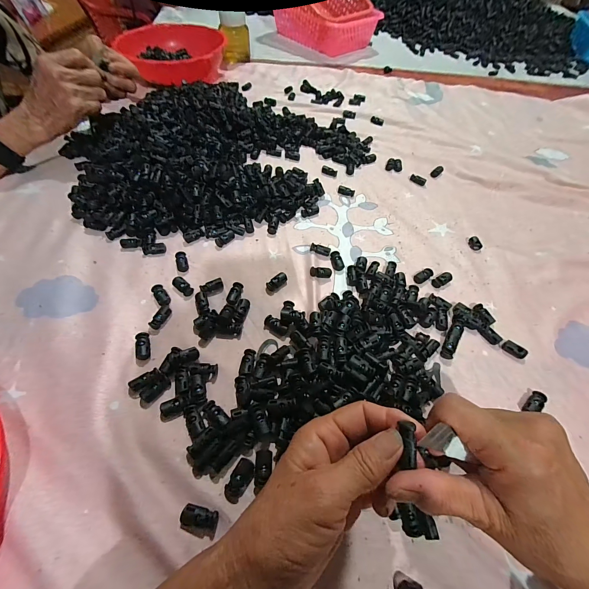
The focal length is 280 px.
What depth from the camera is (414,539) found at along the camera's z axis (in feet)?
0.729

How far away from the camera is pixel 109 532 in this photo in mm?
213

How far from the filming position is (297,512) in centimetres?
14.9

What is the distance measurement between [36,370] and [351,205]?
1.434 ft

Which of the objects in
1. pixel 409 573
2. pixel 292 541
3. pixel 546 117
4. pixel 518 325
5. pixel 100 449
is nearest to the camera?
pixel 292 541

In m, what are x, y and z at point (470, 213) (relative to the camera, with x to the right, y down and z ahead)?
(0.281, -0.130, 0.448)

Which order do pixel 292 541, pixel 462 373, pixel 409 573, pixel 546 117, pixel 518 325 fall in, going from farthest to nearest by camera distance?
1. pixel 546 117
2. pixel 518 325
3. pixel 462 373
4. pixel 409 573
5. pixel 292 541

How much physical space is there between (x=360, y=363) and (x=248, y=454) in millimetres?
133

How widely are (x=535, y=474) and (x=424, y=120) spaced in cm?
66.4

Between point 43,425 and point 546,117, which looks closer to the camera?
point 43,425

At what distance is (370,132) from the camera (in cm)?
56.0

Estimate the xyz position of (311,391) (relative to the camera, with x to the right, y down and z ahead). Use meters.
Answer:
(0.017, 0.094, 0.271)

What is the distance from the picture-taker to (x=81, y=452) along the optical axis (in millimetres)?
238

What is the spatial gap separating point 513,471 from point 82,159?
0.634 m

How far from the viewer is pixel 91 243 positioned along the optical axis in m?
0.367

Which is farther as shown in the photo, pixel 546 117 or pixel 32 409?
pixel 546 117

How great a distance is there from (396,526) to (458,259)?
324mm

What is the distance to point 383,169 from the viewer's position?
0.501m

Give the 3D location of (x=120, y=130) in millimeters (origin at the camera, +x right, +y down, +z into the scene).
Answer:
(-272, -256, 438)

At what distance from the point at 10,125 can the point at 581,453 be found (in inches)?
30.66

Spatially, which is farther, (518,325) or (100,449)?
(518,325)

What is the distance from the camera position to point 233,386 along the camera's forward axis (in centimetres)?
28.0

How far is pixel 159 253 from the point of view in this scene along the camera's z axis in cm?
36.5
